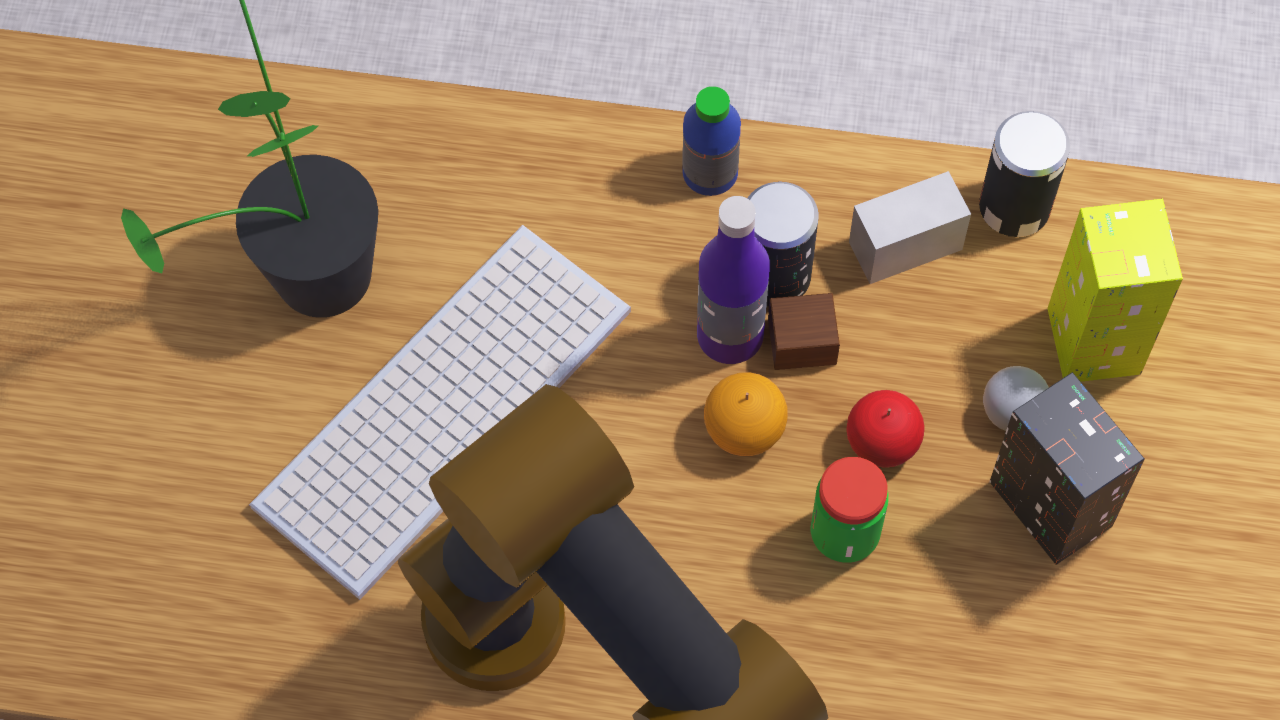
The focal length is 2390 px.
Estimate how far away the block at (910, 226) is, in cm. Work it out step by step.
Real size ≈ 10.9 cm
Opposite edges: (852, 248), (966, 206)
Apparent size = √((966 - 852)² + (248 - 206)²) = 121 px
Distance = focal length · real size / apparent size = 2390 · 10.9 / 121 = 215.3 cm
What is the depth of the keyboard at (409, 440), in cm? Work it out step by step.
Real size ≈ 35.8 cm
Opposite edges: (304, 552), (574, 265)
Apparent size = √((574 - 304)² + (552 - 265)²) = 394 px
Distance = focal length · real size / apparent size = 2390 · 35.8 / 394 = 217.2 cm
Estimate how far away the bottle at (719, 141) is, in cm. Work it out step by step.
Real size ≈ 5.0 cm
Opposite edges: (683, 141), (739, 141)
Apparent size = 739 - 683 = 56 px
Distance = focal length · real size / apparent size = 2390 · 5.0 / 56 = 213.4 cm
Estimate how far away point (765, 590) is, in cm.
204.8
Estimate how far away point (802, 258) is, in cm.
208.3
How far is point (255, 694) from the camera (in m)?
2.014
